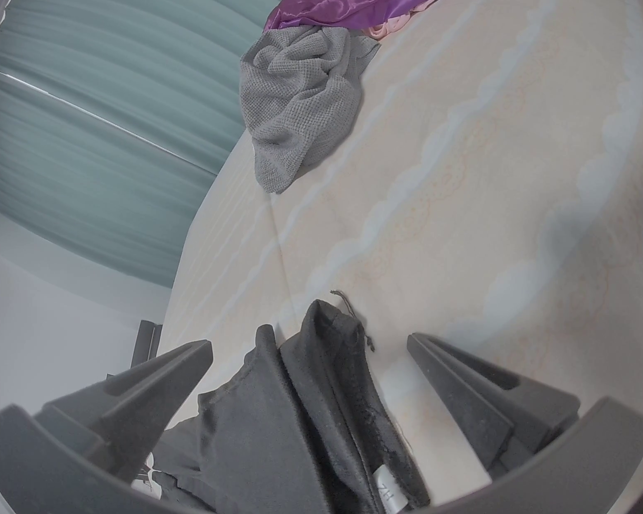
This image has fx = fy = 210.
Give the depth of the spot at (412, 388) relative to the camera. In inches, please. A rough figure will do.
About 3 in.
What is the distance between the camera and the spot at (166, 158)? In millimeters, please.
About 1241 mm.
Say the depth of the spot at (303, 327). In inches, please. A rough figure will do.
About 5 in.
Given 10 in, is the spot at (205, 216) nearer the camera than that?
No.
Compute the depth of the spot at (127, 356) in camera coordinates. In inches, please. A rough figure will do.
About 60 in.
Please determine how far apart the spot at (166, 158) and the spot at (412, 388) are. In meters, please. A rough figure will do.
About 1.83 m.
